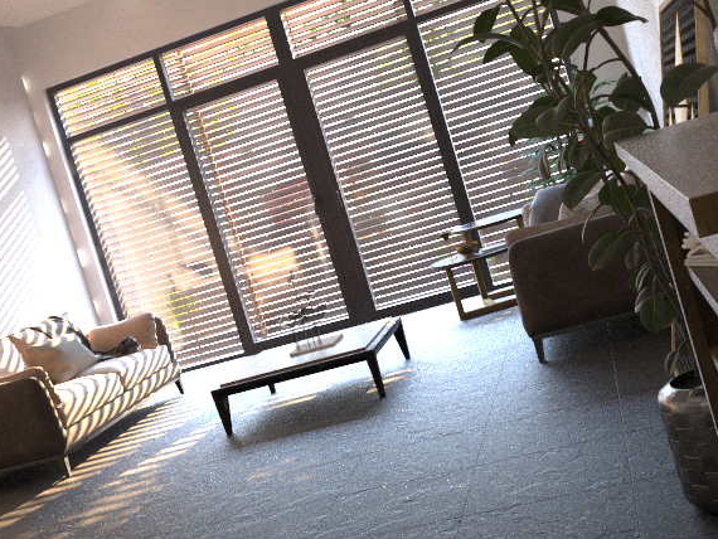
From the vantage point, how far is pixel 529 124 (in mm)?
3145

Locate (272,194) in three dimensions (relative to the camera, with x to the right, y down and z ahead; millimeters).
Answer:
(-778, -675, 10017)

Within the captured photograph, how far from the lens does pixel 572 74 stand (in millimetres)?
8622

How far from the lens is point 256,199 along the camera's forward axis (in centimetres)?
1005

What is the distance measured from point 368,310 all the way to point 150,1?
3.35 m

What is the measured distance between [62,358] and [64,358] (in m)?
0.02

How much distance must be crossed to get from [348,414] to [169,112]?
4.67 metres

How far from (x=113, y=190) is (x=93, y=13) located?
1.62m

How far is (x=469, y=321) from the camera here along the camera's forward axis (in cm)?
840

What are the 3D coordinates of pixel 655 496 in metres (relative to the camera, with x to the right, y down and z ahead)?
(0.96, 0.74, 3.72)

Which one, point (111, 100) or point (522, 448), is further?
point (111, 100)

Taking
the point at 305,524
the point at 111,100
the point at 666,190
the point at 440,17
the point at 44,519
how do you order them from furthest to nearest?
the point at 111,100 → the point at 440,17 → the point at 44,519 → the point at 305,524 → the point at 666,190

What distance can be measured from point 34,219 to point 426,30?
377 cm

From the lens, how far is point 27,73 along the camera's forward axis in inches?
398

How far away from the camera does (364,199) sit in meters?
9.88

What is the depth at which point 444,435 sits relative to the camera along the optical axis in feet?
17.3

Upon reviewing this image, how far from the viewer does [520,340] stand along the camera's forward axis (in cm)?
708

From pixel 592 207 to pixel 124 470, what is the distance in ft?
10.3

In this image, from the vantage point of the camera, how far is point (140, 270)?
10353 millimetres

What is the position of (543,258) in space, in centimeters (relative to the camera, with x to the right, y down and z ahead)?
(99, -6, 614)

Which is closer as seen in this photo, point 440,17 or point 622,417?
point 622,417

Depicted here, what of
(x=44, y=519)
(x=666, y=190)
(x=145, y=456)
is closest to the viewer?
(x=666, y=190)

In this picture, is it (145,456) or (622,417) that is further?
(145,456)
